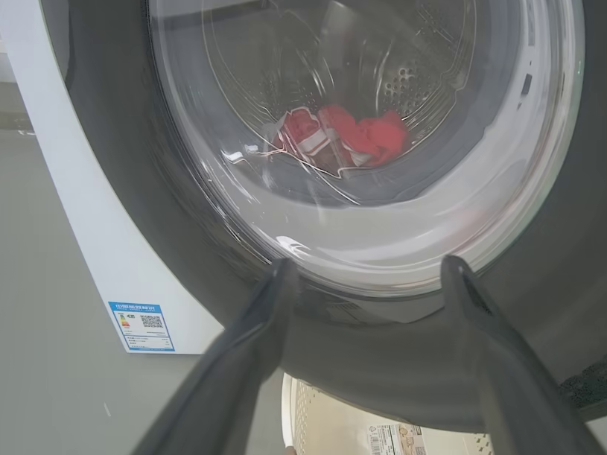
<question>Please tell me the depth of the basket at (337,433) as seen from the camera.</question>
<answer>52.1 centimetres</answer>
<question>closer one? pixel (148,366) / pixel (27,161)</question>
<answer>pixel (148,366)</answer>
<question>which one closer to camera, pixel (34,232) or pixel (86,396)?</question>
<answer>pixel (86,396)</answer>
<question>I'd like the distance from the camera to pixel (131,296).</question>
<answer>54.5 centimetres</answer>
<question>Estimate the camera's range to pixel (140,382).</question>
<answer>60.4 centimetres</answer>
